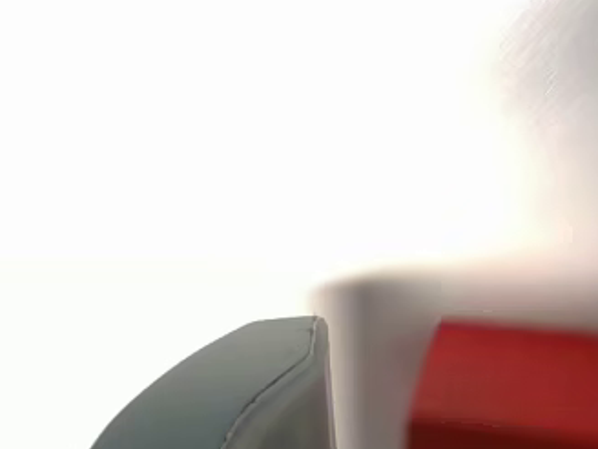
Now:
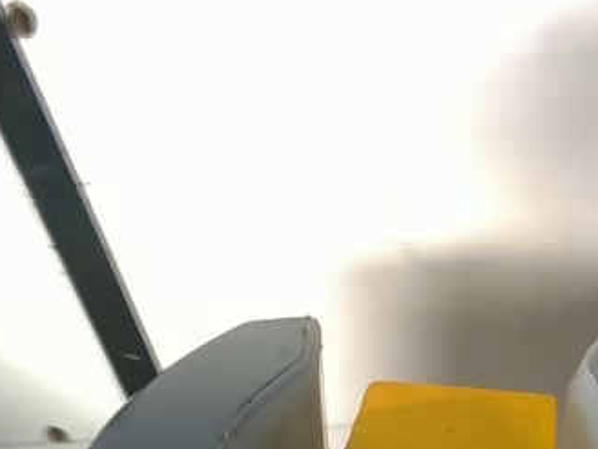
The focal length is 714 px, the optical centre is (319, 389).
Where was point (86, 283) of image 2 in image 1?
out of view
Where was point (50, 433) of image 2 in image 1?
out of view
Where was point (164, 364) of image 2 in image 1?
out of view
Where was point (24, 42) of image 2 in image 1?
out of view
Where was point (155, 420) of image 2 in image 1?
on the gripper
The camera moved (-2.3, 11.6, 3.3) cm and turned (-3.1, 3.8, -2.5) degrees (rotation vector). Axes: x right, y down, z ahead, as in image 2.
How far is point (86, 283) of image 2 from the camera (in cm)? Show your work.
In image 1: out of view, so can't triangulate
Depth by eye ≈ 23.6 cm
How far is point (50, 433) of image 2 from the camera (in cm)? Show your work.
In image 1: out of view, so can't triangulate
Depth by eye ≈ 28.1 cm
